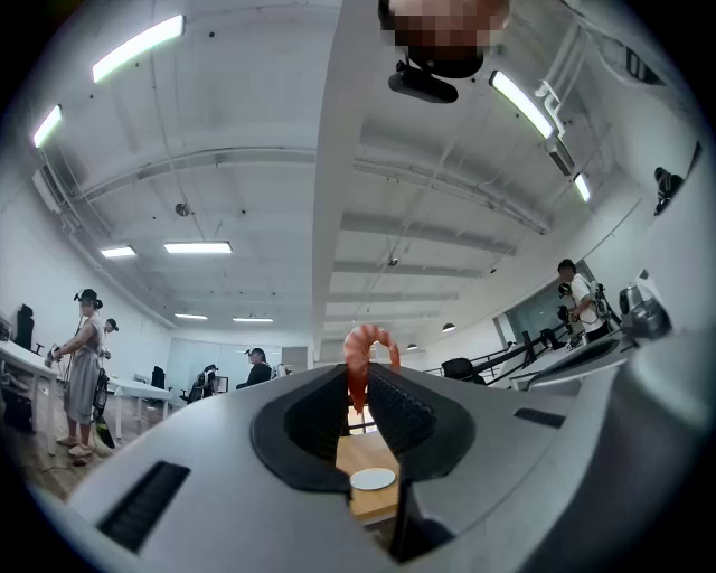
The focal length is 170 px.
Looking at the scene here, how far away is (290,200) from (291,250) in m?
1.236

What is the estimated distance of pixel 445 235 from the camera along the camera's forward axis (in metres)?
3.640

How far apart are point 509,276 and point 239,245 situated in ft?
27.268

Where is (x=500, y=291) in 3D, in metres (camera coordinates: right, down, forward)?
(5.373, 0.297, 5.215)

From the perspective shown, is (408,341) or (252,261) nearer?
(252,261)

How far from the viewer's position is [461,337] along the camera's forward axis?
6.659 meters

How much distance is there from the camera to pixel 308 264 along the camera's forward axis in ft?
13.312

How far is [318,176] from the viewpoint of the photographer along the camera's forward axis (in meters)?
0.889

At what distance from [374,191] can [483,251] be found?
3975 mm

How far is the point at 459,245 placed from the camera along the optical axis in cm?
374.1

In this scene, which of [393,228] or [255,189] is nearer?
[255,189]

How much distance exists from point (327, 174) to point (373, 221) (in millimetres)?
2407

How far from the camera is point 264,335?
5671 mm

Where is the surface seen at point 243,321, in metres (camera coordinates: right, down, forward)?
(-4.252, 1.429, 5.553)

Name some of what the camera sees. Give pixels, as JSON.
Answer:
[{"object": "orange-pink shrimp", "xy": [364, 364]}, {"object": "plate", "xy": [371, 480]}]

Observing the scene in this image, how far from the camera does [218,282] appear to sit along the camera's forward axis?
4122 millimetres

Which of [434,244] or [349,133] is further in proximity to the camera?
[434,244]

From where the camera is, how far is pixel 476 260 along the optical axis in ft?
15.460
